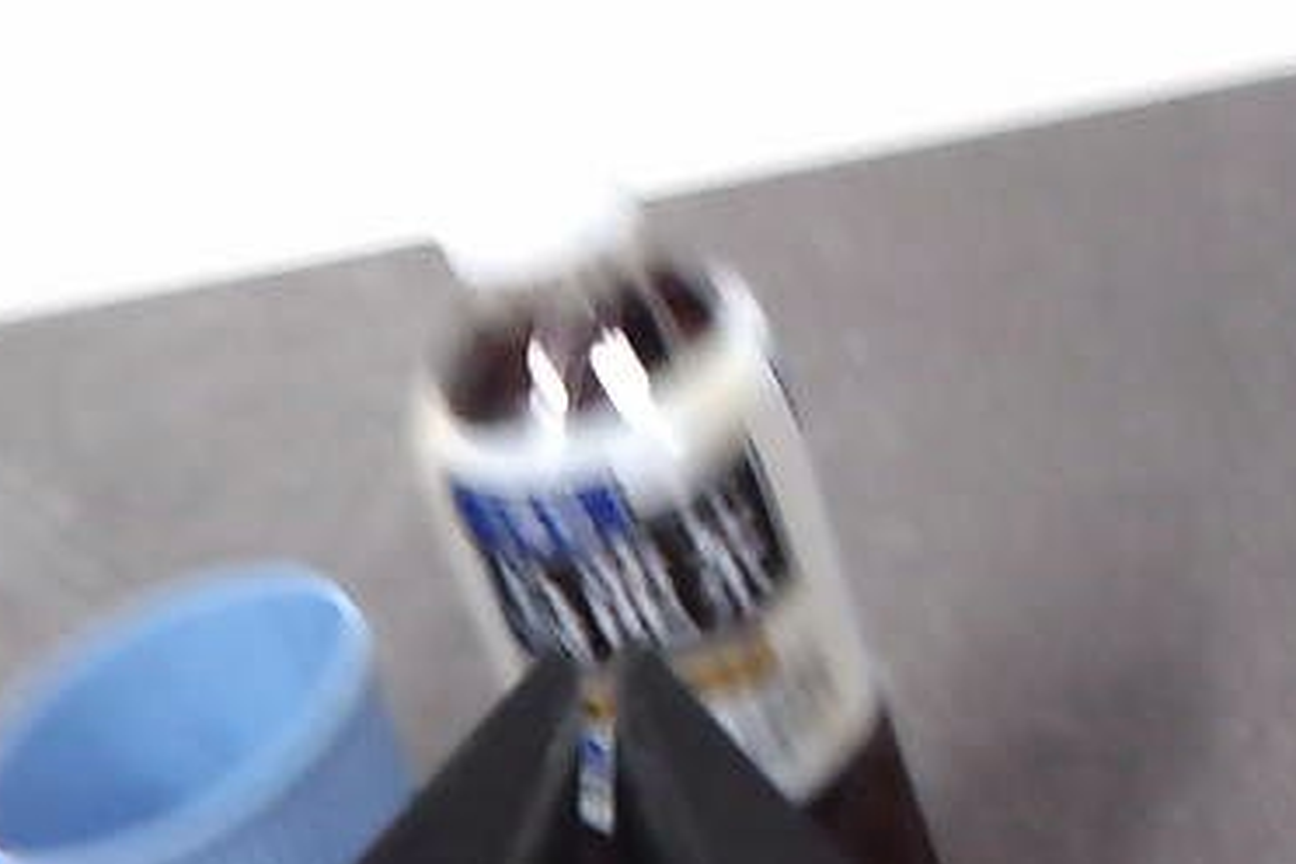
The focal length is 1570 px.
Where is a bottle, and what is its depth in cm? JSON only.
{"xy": [611, 451], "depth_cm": 22.9}
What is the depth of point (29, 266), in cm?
87.0
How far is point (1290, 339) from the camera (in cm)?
49.8
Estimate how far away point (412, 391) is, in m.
0.652
